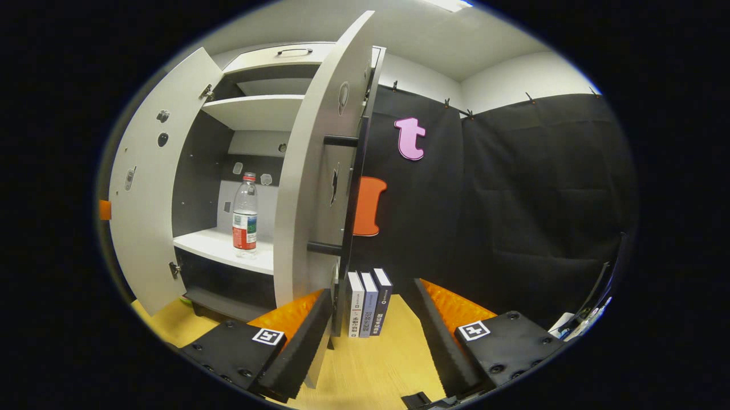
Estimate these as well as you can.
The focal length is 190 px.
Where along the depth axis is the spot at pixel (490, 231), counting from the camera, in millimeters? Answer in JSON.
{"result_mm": 776}
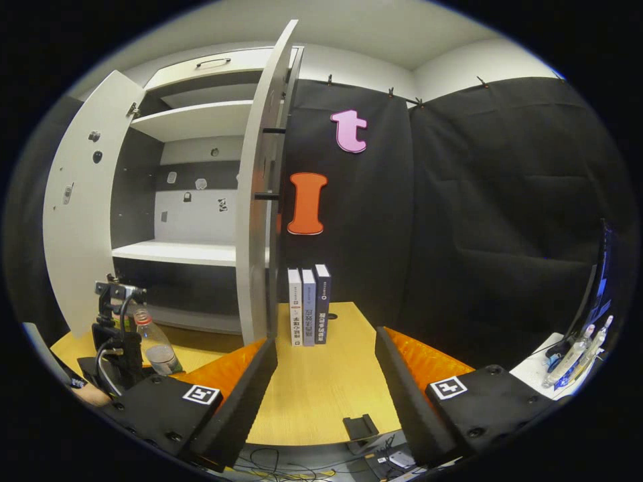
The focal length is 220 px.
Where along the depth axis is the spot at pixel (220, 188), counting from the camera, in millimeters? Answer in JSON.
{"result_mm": 707}
